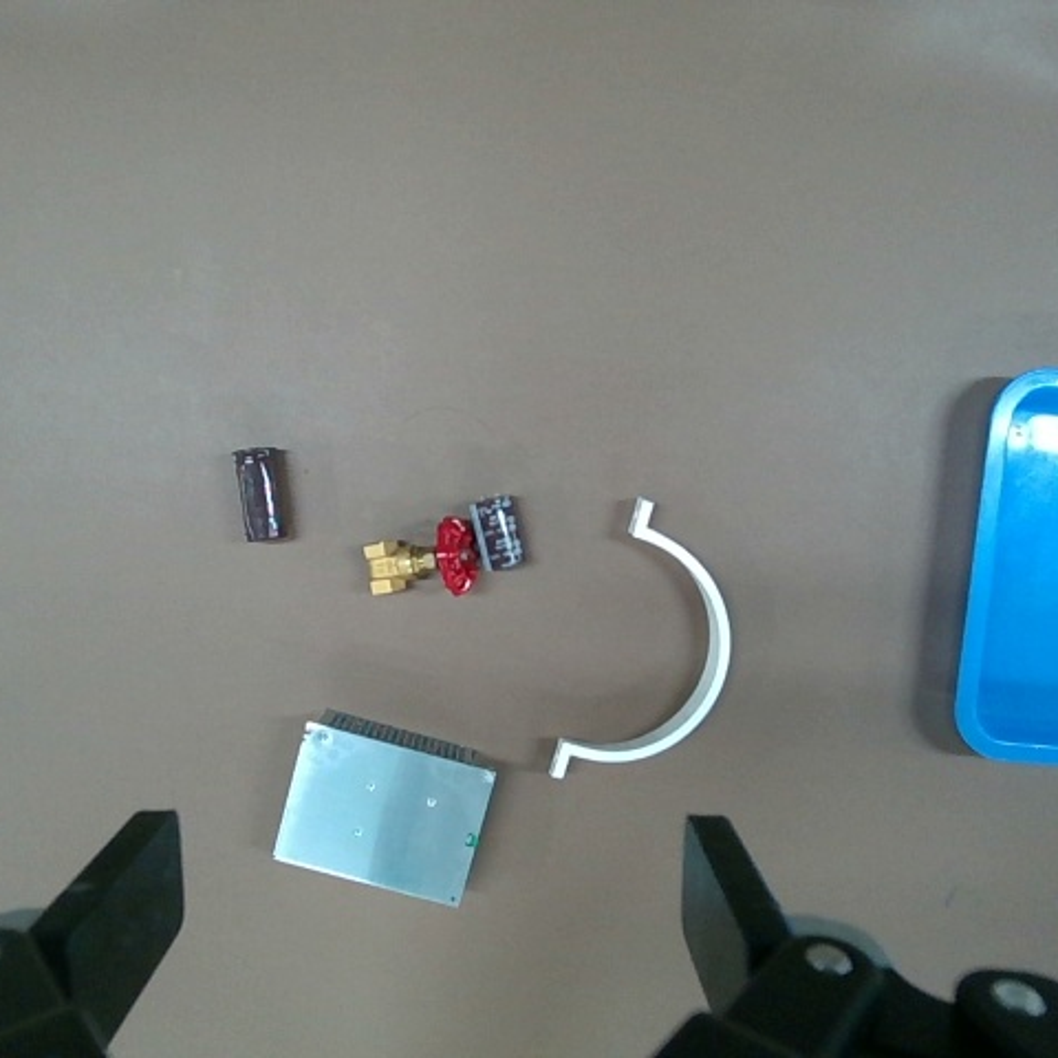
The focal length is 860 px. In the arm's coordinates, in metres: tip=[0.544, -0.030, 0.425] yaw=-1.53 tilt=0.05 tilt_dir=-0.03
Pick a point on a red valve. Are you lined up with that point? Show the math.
Red valve: pixel (457, 556)
Going straight down, the gripper lands at: (469, 606)
Gap right in the picture ≈ -0.006 m
Gap up in the picture ≈ 0.037 m
Picture right, in the arm's axes = (cos(yaw), sin(yaw)) = (cos(-1.53), sin(-1.53)) = (0.041, -0.999)
Picture up, in the arm's axes = (-sin(yaw), cos(yaw)) = (0.999, 0.041)
Move = gap right × picture right + gap up × picture up = -0.006 × (0.041, -0.999) + 0.037 × (0.999, 0.041) = (0.037, 0.008) m
New position = tip + move = (0.544, -0.030) + (0.037, 0.008) = (0.581, -0.022) m
Distance to move = √(0.037² + 0.008²) = 0.038 m
Lined up (within 0.02 m)? 0.038 ≥ 0.02, so no
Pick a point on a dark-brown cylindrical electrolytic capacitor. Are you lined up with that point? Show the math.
Dark-brown cylindrical electrolytic capacitor: pixel (261, 463)
Going straight down, the gripper lands at: (469, 606)
Gap right in the picture ≈ -0.136 m
Gap up in the picture ≈ 0.101 m
Picture right, in the arm's axes = (cos(yaw), sin(yaw)) = (cos(-1.53), sin(-1.53)) = (0.041, -0.999)
Picture up, in the arm's axes = (-sin(yaw), cos(yaw)) = (0.999, 0.041)
Move = gap right × picture right + gap up × picture up = -0.136 × (0.041, -0.999) + 0.101 × (0.999, 0.041) = (0.095, 0.140) m
New position = tip + move = (0.544, -0.030) + (0.095, 0.140) = (0.639, 0.110) m
Distance to move = √(0.095² + 0.140²) = 0.169 m
Lined up (within 0.02 m)? 0.169 ≥ 0.02, so no
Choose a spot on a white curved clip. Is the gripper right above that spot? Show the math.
White curved clip: pixel (677, 728)
Going straight down, the gripper lands at: (469, 606)
Gap right in the picture ≈ 0.139 m
Gap up in the picture ≈ -0.083 m
Picture right, in the arm's axes = (cos(yaw), sin(yaw)) = (cos(-1.53), sin(-1.53)) = (0.041, -0.999)
Picture up, in the arm's axes = (-sin(yaw), cos(yaw)) = (0.999, 0.041)
Move = gap right × picture right + gap up × picture up = 0.139 × (0.041, -0.999) + (-0.083) × (0.999, 0.041) = (-0.077, -0.142) m
New position = tip + move = (0.544, -0.030) + (-0.077, -0.142) = (0.467, -0.172) m
Distance to move = √((-0.077)² + (-0.142)²) = 0.162 m
Lined up (within 0.02 m)? 0.162 ≥ 0.02, so no
